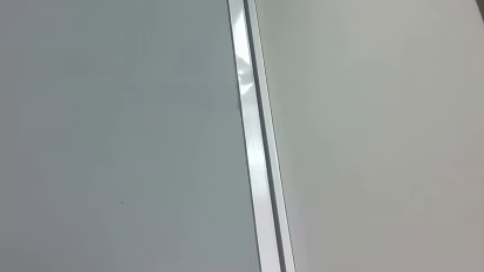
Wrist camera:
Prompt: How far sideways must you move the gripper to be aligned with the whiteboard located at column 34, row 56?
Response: Around 10.1 centimetres to the left.

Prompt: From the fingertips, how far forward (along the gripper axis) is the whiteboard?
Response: The whiteboard is 30.9 centimetres ahead.

